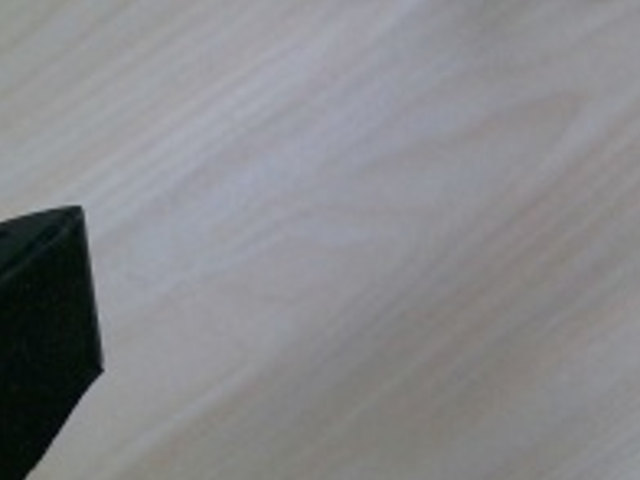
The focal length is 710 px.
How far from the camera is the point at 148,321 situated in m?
0.223

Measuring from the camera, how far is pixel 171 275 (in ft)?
0.735

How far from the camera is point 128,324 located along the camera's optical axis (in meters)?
0.224

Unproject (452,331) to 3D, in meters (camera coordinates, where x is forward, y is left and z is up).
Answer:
(0.203, -0.039, -0.026)

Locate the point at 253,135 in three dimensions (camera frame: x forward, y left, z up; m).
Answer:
(0.226, 0.020, 0.033)

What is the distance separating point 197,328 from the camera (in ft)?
0.720

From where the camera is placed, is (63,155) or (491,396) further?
(63,155)

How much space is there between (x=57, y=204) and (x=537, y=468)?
168 mm

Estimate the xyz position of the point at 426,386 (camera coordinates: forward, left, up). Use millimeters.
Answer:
(202, -31, -42)

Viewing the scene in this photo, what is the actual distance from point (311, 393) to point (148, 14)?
135 mm

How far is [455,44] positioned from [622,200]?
7.0 centimetres

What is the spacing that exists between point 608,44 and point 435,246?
0.266 feet

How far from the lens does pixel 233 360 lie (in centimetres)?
21.5

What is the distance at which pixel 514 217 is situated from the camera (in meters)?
0.204

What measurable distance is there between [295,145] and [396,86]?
3.6cm

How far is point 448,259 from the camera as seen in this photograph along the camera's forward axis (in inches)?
8.12

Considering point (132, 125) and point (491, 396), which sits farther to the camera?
point (132, 125)

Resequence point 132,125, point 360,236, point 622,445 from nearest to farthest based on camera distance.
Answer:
point 622,445, point 360,236, point 132,125

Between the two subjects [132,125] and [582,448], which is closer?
[582,448]

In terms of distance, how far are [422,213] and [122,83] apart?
0.108m

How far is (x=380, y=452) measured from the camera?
0.662ft

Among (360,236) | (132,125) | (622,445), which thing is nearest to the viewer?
(622,445)

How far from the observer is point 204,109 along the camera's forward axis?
23.1cm
